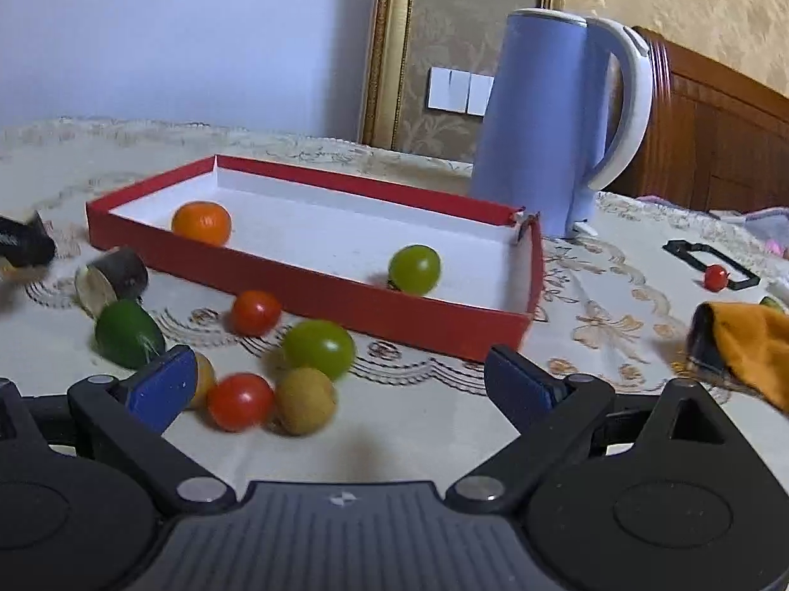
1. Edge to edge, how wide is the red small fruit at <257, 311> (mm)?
Roughly 27 millimetres.
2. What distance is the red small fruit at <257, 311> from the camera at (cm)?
Roughly 25.0 centimetres.
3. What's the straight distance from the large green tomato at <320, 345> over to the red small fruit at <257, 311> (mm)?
Roughly 52 millimetres.
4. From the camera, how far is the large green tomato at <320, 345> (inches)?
Roughly 8.4 inches.
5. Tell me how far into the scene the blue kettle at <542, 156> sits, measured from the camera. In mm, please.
Roughly 437 millimetres.
